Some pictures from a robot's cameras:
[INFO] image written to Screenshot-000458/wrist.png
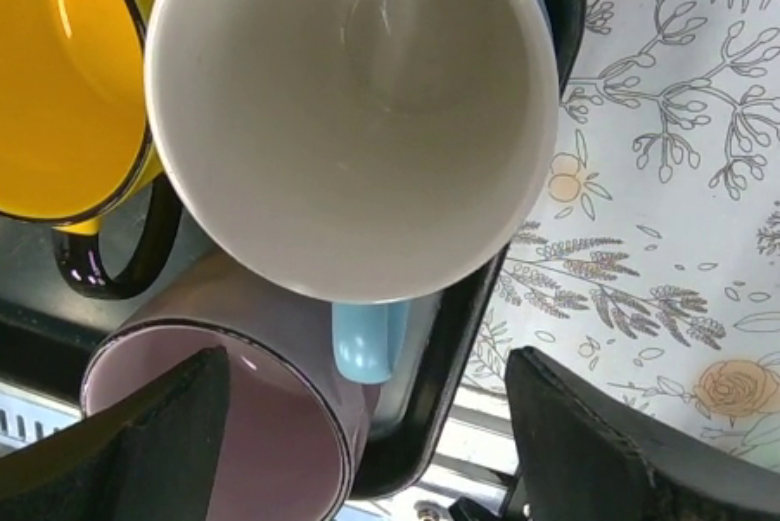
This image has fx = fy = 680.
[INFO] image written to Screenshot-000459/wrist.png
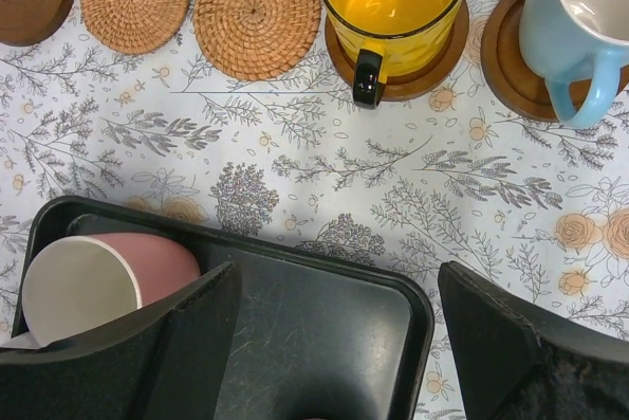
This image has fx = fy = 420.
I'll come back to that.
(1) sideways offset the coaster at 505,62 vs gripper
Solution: 12.1 centimetres right.
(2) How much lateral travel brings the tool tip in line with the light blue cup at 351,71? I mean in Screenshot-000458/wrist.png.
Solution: 0.6 centimetres left.
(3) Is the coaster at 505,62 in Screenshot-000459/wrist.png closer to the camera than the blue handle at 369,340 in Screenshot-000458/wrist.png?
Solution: No.
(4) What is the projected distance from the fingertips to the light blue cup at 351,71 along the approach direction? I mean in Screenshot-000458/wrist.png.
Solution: 11.0 centimetres.
